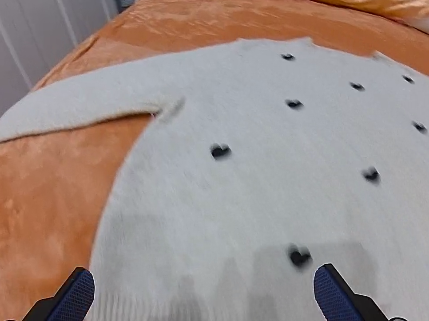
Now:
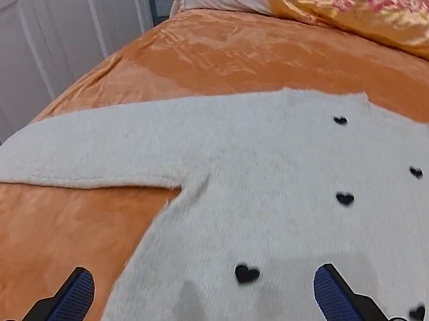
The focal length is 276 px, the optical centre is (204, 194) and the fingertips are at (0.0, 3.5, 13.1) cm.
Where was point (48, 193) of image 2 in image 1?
[51, 137]
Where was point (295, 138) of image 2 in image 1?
[249, 70]
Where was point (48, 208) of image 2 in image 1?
[52, 147]
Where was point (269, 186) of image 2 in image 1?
[231, 100]
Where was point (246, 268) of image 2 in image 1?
[219, 150]
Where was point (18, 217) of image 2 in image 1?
[25, 159]
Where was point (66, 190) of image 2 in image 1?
[66, 131]
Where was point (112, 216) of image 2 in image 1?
[108, 139]
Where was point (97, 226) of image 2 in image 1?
[96, 148]
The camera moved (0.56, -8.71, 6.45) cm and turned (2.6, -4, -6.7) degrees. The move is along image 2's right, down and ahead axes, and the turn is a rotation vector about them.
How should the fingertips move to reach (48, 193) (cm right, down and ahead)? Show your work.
Match in image 1: (51, 137)
Lens distortion: too large to triangulate
Estimated depth ≈ 29.4 cm
Right of the camera ≈ -18.9 cm
Down from the camera ≈ -0.2 cm
Offset = (right, down, depth) − fingertips = (-18.9, -0.2, 29.4) − (0.0, 3.5, 13.1) = (-18.9, -3.7, 16.3) cm
Would closing now pinch that exact spot? no
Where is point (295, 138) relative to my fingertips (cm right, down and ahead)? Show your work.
Match in image 1: (249, 70)
Lens distortion: too large to triangulate
Estimated depth ≈ 30.7 cm
Right of the camera ≈ 10.6 cm
Down from the camera ≈ -6.6 cm
Offset = (right, down, depth) − fingertips = (10.6, -6.6, 30.7) − (0.0, 3.5, 13.1) = (10.6, -10.1, 17.6) cm
Would closing now pinch that exact spot? no
